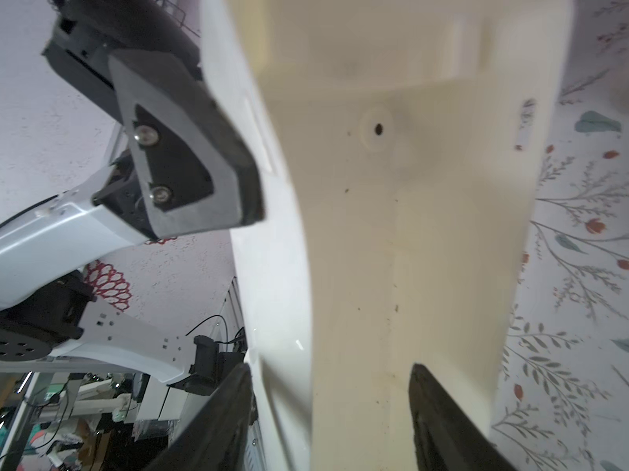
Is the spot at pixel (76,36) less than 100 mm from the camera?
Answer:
No
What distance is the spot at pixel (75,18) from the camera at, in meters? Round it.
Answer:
0.15 m
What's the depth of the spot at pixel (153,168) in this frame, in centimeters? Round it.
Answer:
10 cm
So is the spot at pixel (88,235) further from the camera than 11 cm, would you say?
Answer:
Yes
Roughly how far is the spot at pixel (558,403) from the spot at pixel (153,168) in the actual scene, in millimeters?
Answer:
285 mm
